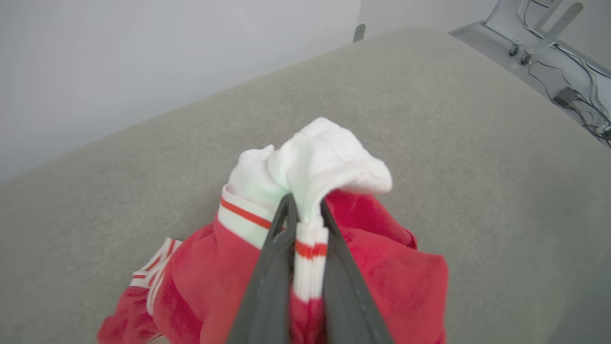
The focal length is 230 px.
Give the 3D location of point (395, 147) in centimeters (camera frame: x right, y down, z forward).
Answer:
(12.4, -2.5, 31.9)

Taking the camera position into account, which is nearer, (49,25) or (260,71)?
(49,25)

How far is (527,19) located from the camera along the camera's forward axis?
1.42m

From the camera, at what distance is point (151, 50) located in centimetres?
38.2

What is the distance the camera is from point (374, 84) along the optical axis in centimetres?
39.4

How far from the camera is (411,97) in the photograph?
1.242 feet

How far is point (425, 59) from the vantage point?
452mm

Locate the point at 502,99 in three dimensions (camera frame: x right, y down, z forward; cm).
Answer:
(34.2, -11.5, 39.3)

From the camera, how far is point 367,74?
41.1cm

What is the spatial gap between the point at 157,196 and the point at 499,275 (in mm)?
392

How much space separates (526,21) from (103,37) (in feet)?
7.14

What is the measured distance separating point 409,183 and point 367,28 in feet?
1.95

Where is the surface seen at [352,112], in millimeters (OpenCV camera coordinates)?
(73, -81, 353)

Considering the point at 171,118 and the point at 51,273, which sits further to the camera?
the point at 171,118

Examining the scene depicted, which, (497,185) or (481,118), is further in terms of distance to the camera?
(481,118)

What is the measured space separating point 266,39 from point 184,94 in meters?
0.20

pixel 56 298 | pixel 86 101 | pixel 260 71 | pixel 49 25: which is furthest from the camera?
pixel 260 71

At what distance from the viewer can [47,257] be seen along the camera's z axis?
229 millimetres

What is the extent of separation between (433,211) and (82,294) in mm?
374

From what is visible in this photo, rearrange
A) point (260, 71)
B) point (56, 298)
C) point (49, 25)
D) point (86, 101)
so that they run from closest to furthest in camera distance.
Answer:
1. point (56, 298)
2. point (49, 25)
3. point (86, 101)
4. point (260, 71)

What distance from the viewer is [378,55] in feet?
1.48

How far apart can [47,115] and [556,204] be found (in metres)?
0.76

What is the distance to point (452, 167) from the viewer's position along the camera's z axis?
0.31 meters
